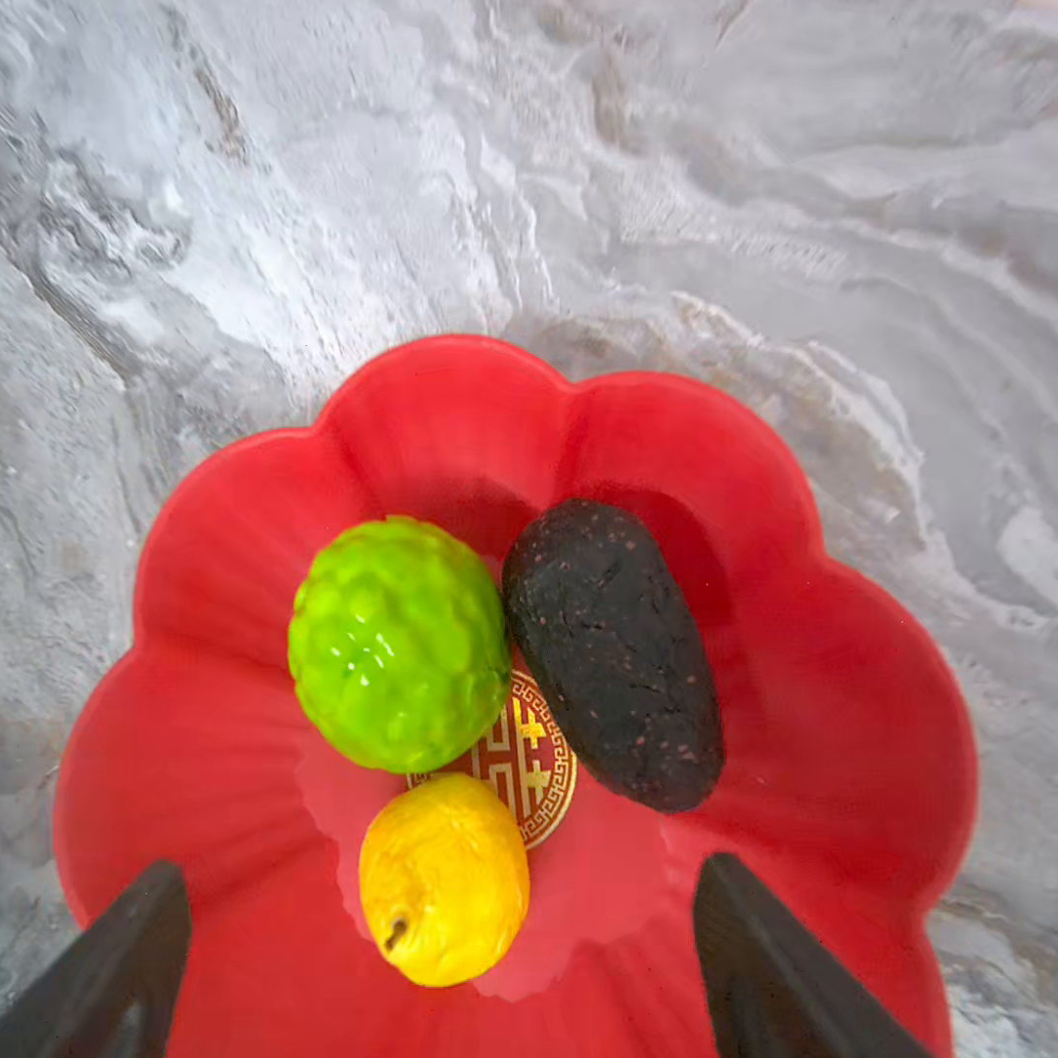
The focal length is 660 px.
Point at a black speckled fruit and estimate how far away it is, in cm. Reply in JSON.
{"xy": [601, 622], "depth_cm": 18.5}
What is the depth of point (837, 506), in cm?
23.9
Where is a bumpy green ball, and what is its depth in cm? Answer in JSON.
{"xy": [399, 663], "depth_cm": 17.6}
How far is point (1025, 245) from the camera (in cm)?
25.4
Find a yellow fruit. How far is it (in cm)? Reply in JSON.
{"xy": [445, 886], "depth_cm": 17.7}
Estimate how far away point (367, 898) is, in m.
0.184
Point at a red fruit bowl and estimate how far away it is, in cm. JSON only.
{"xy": [457, 436], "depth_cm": 23.3}
